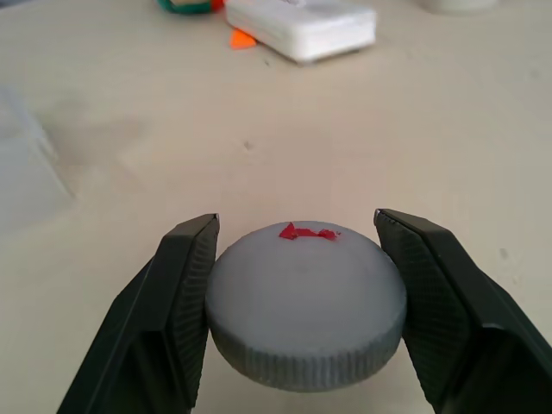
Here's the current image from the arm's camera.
[request] Give the depth of point 261,45 relative to the camera. (in mm) Roughly is fine. Write numbers in words.
[reply] Three hundred fifty-one millimetres
[request] For this image, determine the depth of point 368,309. (in mm) Roughly is fine. Write numbers in words.
[reply] Sixty-nine millimetres
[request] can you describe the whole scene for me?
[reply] two black gripper fingers are on either side of a round grey cap with a bit of red on top, above a pale beige surface. in the blurry background there's a white box-like object with a small orange piece next to it, plus part of something green and red. something whitish and see-through sits at the left edge.
[request] Say the depth of the grey lid near 306,302. (in mm) Roughly is fine. Write numbers in words.
[reply] Seventy millimetres
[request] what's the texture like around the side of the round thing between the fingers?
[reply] fine vertical ridges
[request] Does point 294,72 appear closer to the camera than point 385,321 in this picture? Reply YES or NO.
[reply] NO
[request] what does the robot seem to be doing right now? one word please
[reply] grasping
